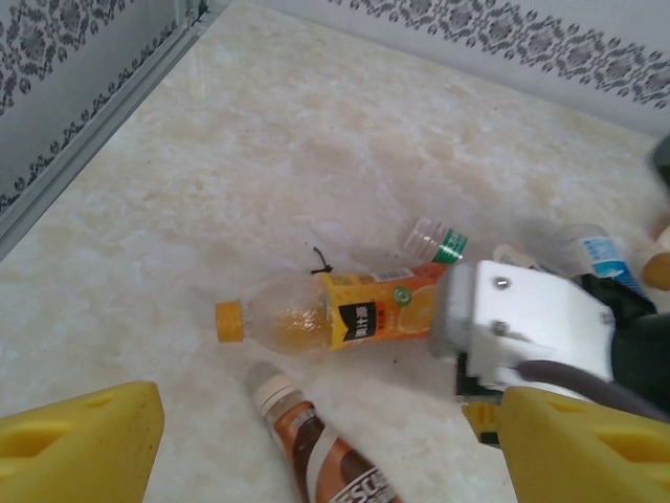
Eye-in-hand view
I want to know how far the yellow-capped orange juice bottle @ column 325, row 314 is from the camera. 301 mm
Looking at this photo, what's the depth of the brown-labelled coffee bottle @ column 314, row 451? 262 mm
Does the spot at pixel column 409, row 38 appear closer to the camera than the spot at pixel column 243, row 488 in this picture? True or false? False
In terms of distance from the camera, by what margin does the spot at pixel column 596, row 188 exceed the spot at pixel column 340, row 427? 220 mm
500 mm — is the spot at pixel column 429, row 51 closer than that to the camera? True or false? False
